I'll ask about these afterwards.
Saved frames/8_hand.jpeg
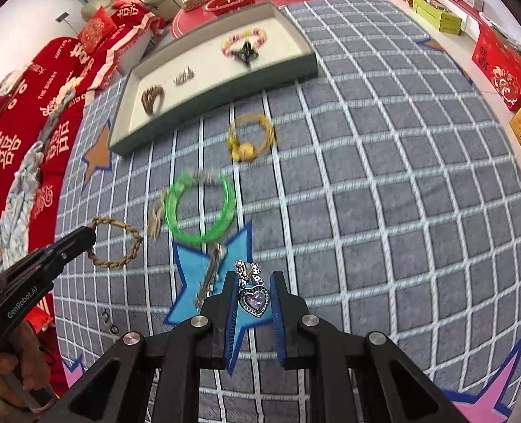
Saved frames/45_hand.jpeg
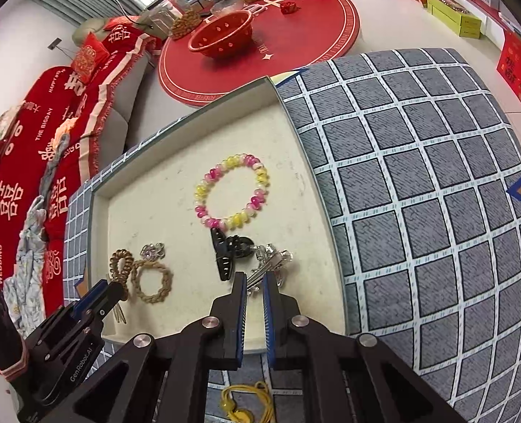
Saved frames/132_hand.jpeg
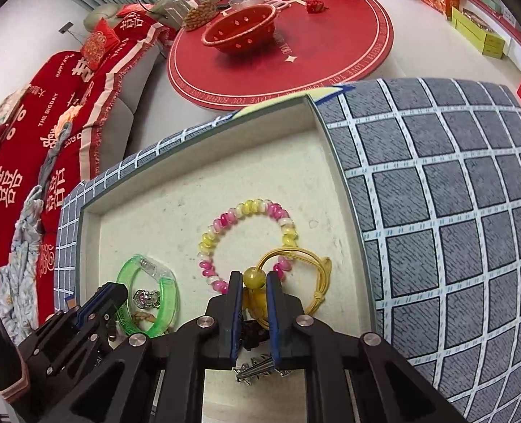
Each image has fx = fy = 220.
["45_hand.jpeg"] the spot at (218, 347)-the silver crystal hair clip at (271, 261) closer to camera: the spot at (218, 347)
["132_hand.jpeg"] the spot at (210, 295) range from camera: 150 mm
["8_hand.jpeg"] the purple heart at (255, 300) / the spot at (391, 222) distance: 122 mm
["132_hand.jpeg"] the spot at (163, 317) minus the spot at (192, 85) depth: -301 mm
